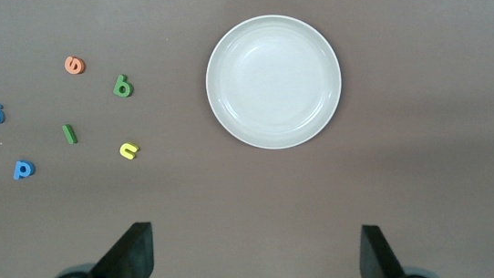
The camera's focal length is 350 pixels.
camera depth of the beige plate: 53.7 centimetres.
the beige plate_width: 20.0 centimetres.
